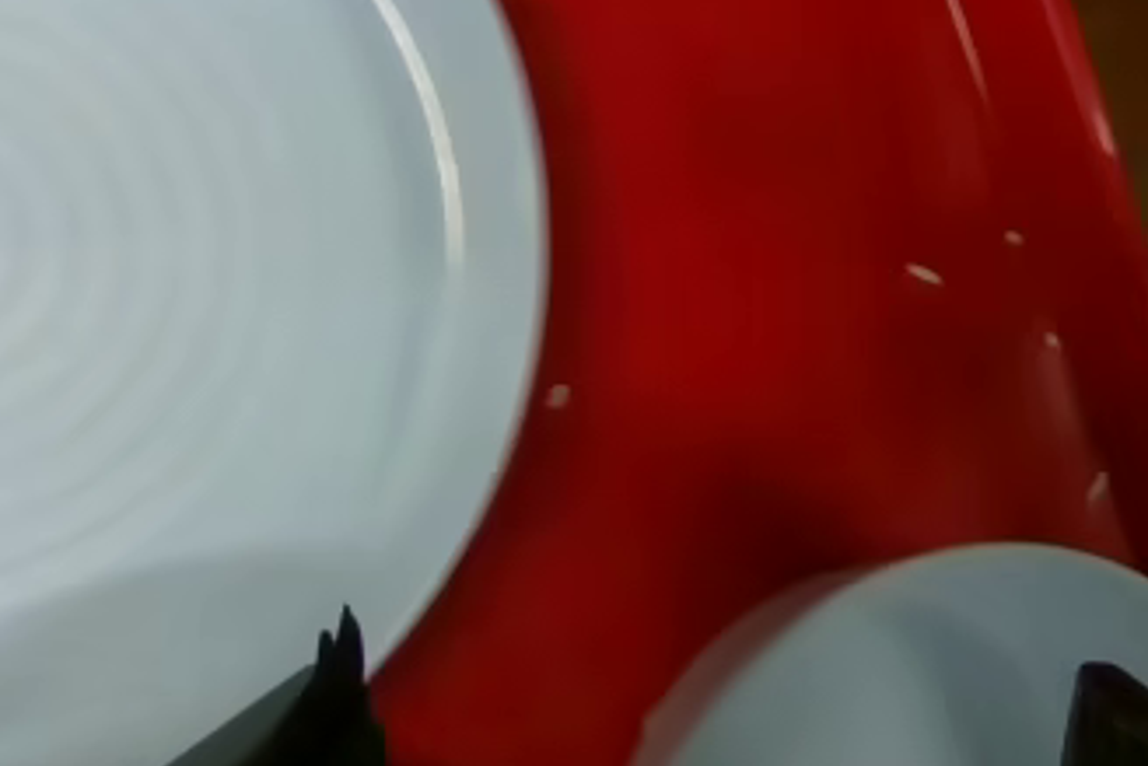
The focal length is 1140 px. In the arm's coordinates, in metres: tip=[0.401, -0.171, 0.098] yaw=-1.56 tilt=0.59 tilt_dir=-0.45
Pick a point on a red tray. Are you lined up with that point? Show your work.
Red tray: at (866, 383)
Spot straight below the gripper: (540, 554)
Offset right in the picture ≈ 0.061 m
Offset up in the picture ≈ 0.030 m
Picture right, in the arm's axes = (cos(yaw), sin(yaw)) = (cos(-1.56), sin(-1.56)) = (0.011, -1.000)
Picture up, in the arm's axes = (-sin(yaw), cos(yaw)) = (1.000, 0.011)
Move = offset right × picture right + offset up × picture up = 0.061 × (0.011, -1.000) + 0.030 × (1.000, 0.011) = (0.031, -0.061) m
Goal = tip + move = (0.401, -0.171) + (0.031, -0.061) = (0.432, -0.232) m
Length of the move = √(0.031² + (-0.061)²) = 0.068 m
Lined up (within 0.02 m)? 0.068 ≥ 0.02, so no
